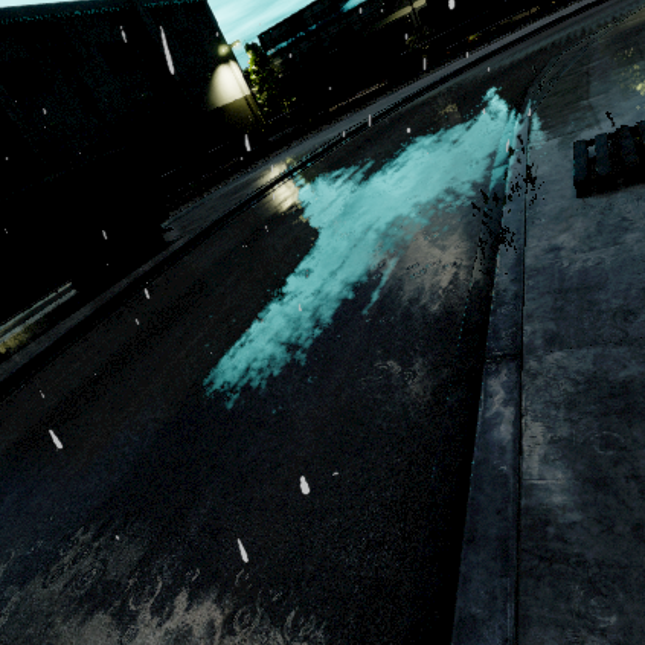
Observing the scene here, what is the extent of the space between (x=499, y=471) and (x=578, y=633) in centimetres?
108

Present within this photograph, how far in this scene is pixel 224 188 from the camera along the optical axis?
29192mm

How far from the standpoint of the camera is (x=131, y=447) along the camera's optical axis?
21.7 ft

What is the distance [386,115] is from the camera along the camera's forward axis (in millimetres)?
26202

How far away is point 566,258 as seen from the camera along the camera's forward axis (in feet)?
17.3

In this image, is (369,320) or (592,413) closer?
(592,413)

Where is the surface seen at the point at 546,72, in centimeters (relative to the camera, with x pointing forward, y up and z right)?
(1526, 804, 721)

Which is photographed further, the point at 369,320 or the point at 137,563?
the point at 369,320

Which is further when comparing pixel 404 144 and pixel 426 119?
pixel 426 119

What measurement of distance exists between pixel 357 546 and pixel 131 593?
83.4 inches

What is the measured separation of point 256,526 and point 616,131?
757 cm

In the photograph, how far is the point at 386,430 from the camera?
462 cm

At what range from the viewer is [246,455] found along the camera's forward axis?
5.31 m

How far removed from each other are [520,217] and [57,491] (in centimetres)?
720

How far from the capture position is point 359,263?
8.82m

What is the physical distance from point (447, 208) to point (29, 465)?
27.1ft

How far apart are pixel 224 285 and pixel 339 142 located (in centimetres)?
1559

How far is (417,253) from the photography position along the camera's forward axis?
7993 millimetres

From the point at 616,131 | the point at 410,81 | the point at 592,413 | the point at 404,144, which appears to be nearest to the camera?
the point at 592,413

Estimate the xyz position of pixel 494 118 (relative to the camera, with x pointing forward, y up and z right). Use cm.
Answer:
(1423, 609, 514)

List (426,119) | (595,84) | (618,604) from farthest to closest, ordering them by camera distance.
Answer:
(426,119) → (595,84) → (618,604)

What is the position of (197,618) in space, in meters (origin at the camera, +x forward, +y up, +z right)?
(3.79, -2.25, -0.94)

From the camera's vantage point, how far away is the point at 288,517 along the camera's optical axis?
4241mm
